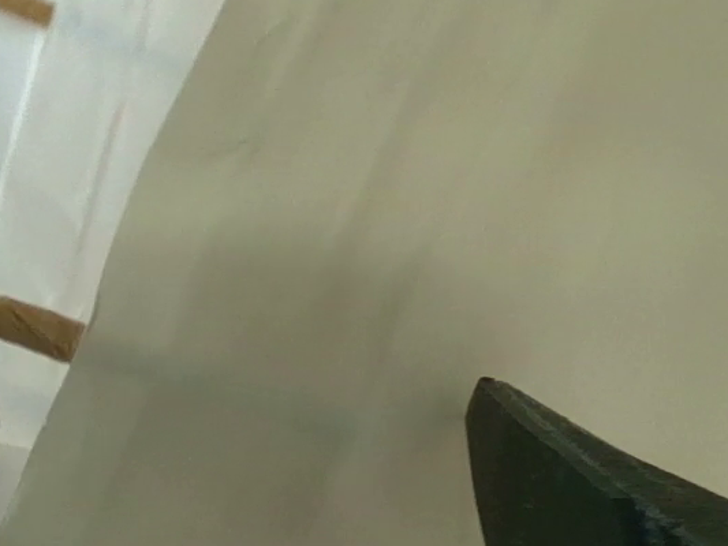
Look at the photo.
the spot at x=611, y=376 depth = 19 centimetres
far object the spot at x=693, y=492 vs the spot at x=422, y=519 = The spot at x=422, y=519
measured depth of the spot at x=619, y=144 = 19 centimetres
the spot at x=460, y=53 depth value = 17 centimetres
